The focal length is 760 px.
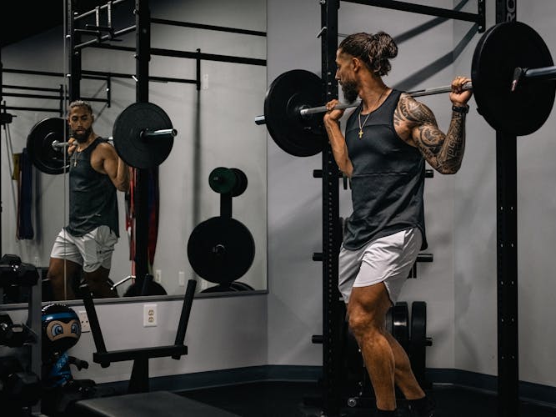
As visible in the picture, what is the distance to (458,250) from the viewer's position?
4.35m

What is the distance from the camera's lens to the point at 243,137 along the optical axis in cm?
471

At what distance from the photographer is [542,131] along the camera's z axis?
3930mm

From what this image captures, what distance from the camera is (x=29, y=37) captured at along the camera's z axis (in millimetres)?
3968

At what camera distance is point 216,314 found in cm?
445

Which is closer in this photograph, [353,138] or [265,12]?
[353,138]

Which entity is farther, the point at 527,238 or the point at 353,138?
the point at 527,238

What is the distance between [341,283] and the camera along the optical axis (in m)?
3.21

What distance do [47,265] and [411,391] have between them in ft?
6.59

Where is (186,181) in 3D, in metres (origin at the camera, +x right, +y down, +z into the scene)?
(-0.58, -0.17, 4.80)

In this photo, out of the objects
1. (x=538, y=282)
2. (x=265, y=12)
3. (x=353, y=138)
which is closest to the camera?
(x=353, y=138)

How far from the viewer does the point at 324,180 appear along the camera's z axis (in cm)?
345

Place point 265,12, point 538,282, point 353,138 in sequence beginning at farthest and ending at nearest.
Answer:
point 265,12, point 538,282, point 353,138

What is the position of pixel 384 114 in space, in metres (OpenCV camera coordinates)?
(0.43, -0.38, 3.09)

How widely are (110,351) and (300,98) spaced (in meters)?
1.57

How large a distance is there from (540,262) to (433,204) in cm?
72

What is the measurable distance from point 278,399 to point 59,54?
217 cm

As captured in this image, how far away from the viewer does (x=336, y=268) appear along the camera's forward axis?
344 cm

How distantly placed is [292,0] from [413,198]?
6.61 feet

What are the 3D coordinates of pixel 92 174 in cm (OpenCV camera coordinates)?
(-100, -18, 412)

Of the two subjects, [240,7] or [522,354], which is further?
[240,7]

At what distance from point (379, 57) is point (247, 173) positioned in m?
1.68

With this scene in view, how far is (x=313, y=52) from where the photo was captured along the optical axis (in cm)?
450
